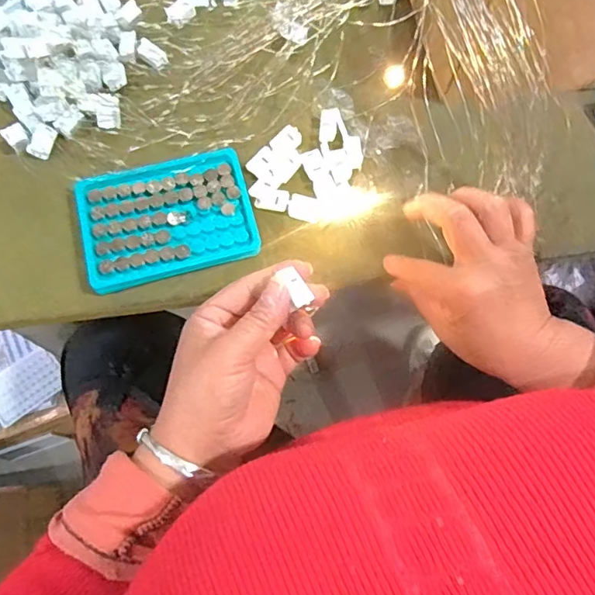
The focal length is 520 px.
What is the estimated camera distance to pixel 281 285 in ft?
1.08

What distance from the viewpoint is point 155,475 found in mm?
302

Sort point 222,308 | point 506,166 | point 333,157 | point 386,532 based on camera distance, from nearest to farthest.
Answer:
point 386,532
point 222,308
point 506,166
point 333,157

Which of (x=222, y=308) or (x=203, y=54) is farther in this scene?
(x=203, y=54)

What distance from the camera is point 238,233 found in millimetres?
414

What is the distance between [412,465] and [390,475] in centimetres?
1.1

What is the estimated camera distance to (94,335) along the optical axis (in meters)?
0.52

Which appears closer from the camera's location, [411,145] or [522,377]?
[522,377]

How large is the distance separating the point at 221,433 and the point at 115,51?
369mm

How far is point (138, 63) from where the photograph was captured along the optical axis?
48.4cm

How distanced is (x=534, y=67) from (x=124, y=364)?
0.43 metres

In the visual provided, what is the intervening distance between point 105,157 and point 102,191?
3.7 centimetres

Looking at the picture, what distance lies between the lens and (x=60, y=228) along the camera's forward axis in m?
0.43

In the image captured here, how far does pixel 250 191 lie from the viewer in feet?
1.44

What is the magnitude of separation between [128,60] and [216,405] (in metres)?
0.35

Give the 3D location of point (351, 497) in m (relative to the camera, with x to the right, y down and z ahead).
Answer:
(0.022, 0.082, 0.216)

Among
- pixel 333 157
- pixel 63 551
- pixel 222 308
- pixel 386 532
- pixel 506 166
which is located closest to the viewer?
pixel 386 532

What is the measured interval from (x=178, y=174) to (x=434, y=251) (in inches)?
8.50

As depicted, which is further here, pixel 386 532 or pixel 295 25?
pixel 295 25

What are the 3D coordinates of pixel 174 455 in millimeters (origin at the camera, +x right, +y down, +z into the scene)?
(-74, 94, 314)

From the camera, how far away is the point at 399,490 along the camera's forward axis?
0.705ft

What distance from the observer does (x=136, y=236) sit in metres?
0.41

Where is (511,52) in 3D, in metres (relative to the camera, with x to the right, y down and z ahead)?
(0.147, -0.169, 0.358)
